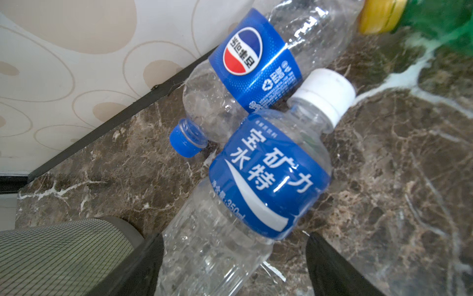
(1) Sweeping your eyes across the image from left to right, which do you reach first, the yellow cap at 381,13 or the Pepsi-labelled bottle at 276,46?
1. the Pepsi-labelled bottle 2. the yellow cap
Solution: 1
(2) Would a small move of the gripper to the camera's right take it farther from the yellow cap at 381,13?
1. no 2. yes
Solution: 1
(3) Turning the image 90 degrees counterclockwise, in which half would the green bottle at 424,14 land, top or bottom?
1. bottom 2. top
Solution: 2
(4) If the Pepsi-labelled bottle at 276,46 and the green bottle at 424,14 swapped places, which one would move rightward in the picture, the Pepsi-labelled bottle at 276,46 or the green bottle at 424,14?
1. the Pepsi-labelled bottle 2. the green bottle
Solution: 1
